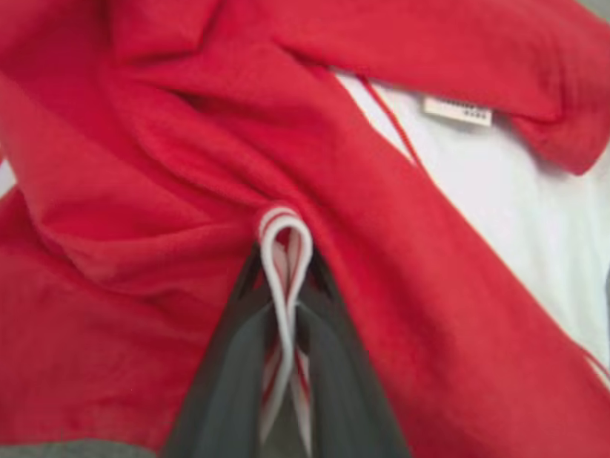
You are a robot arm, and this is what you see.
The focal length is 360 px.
Which one's further back, pixel x=95, y=175 or pixel x=522, y=55? Answer in a sentence.
=> I'd go with pixel x=522, y=55.
Taking 0.041 m as the threshold, is pixel x=83, y=201 beyond it from the camera?
=> yes
I'd like the distance from the camera to pixel x=499, y=321. Answer in a sentence.
=> The camera is 0.098 m from pixel x=499, y=321.
